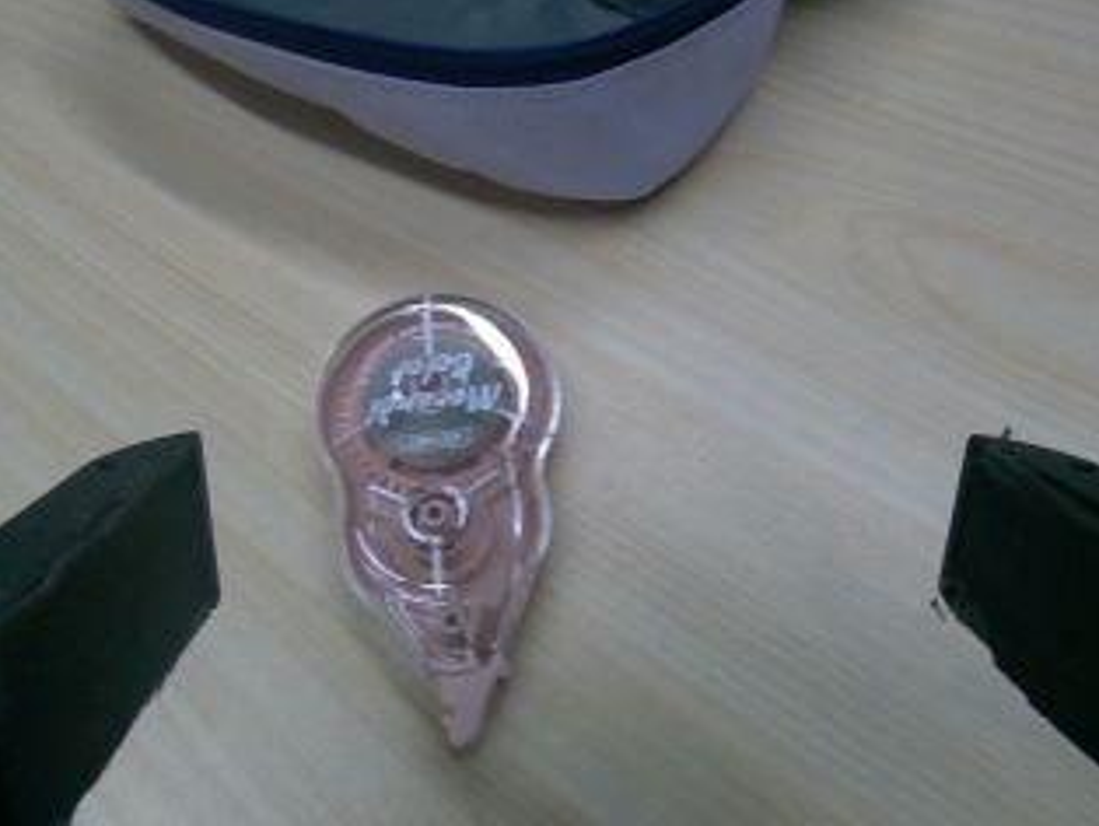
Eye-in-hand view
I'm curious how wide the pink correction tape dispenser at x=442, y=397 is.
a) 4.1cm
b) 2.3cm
a

